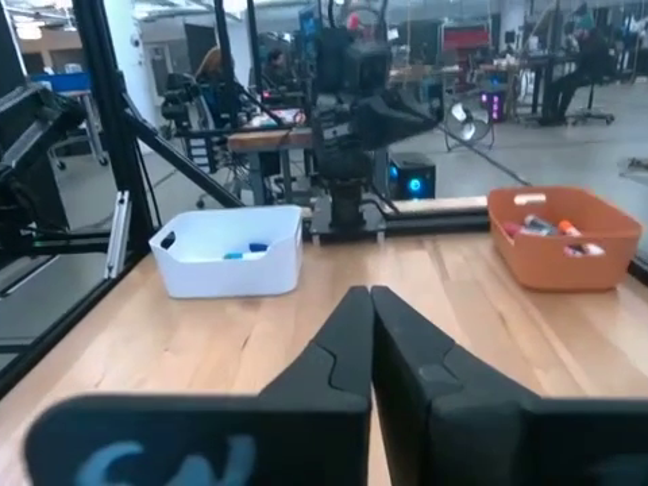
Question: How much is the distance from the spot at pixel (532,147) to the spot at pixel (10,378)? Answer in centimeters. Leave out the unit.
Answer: 448

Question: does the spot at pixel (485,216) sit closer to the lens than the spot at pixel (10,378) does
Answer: No.

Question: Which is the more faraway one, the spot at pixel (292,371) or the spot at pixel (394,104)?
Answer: spot at pixel (394,104)

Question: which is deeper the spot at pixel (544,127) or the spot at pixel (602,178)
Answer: spot at pixel (544,127)

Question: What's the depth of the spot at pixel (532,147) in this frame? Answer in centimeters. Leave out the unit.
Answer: 416

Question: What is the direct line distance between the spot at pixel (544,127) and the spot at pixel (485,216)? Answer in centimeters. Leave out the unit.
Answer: 452

